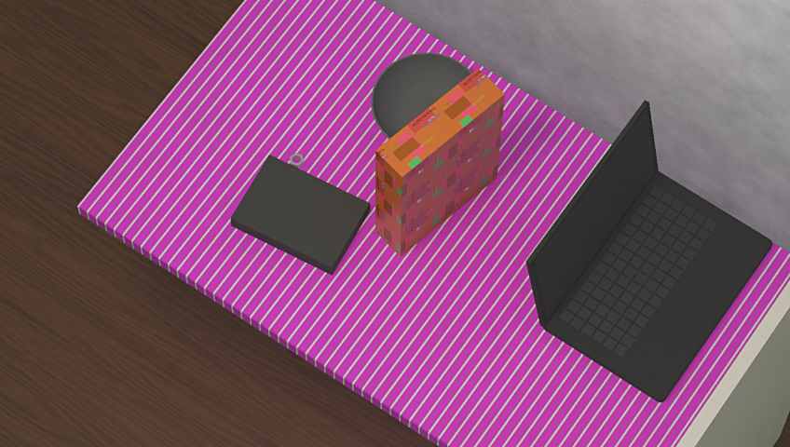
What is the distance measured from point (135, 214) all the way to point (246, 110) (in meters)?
0.240

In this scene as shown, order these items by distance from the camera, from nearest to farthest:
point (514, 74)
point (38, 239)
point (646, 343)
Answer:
1. point (646, 343)
2. point (514, 74)
3. point (38, 239)

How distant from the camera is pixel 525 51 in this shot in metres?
4.417

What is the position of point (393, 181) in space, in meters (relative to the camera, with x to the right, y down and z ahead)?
(-0.002, -0.060, 3.879)

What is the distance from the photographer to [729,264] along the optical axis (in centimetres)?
407.8

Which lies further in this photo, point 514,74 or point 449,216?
point 514,74

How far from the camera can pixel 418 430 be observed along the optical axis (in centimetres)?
399.6

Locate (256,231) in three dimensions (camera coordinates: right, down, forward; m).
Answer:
(-0.206, 0.012, 4.077)

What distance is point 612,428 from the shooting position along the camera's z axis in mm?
3981

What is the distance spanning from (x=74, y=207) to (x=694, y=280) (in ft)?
4.313

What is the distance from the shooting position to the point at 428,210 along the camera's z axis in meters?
4.026

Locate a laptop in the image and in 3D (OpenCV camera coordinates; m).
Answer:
[640,266], at (0.366, 0.065, 4.075)

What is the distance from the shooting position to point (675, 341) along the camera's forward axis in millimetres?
4026

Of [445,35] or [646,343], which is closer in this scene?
[646,343]

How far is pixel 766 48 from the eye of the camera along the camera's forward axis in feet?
12.928

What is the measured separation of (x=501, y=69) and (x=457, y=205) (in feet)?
1.580

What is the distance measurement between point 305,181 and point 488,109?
1.185ft

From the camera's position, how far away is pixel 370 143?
13.680 ft
